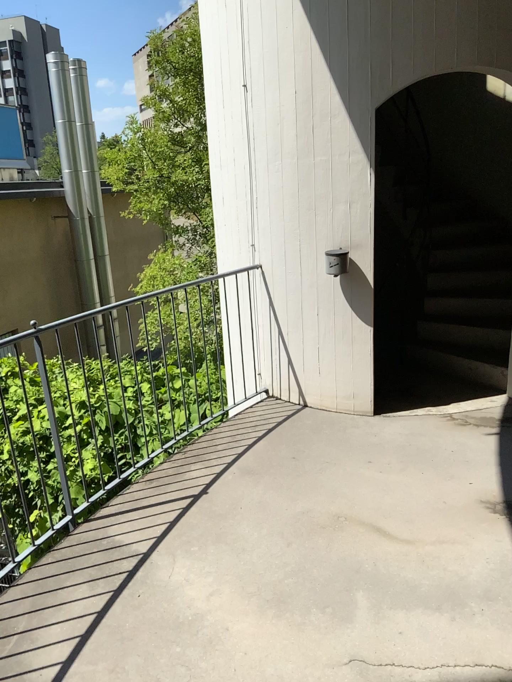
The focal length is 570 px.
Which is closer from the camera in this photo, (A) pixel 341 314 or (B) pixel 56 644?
(B) pixel 56 644

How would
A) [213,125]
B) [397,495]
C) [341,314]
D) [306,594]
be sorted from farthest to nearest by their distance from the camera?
[213,125] > [341,314] > [397,495] > [306,594]

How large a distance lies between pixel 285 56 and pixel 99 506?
114 inches

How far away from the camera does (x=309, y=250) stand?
384cm

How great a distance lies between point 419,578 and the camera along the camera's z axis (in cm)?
233

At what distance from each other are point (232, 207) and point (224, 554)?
8.68ft

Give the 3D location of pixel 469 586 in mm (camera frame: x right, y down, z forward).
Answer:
(856, 1009, 2270)

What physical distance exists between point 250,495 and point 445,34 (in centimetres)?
282

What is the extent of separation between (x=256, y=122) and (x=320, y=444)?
2.20m

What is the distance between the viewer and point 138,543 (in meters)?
2.65

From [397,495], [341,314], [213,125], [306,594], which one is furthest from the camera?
[213,125]

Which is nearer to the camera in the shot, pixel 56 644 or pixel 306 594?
pixel 56 644

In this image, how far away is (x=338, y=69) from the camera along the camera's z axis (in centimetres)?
342

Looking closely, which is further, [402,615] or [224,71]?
[224,71]

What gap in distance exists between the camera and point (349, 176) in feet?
11.7

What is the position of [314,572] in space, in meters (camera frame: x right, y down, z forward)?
(0.25, 1.01, 2.40)

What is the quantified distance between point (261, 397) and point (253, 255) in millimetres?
1073

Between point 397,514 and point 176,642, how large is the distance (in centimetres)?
123

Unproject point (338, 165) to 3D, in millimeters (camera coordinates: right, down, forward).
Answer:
(528, -1061, 3582)

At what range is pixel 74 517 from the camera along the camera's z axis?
112 inches

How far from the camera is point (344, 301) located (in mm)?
3795

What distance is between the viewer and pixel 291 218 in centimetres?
386

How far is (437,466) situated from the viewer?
126 inches
